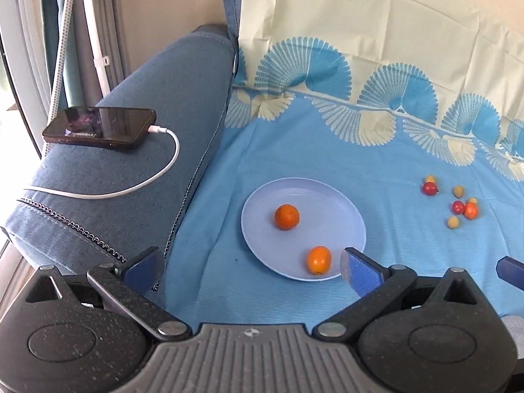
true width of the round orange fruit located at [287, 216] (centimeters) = 4
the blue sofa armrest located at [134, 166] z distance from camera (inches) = 11
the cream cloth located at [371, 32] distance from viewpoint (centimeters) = 59
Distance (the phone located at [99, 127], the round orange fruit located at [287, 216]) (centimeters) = 29
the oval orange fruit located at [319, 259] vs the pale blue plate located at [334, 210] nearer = oval orange fruit
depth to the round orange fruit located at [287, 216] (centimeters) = 40
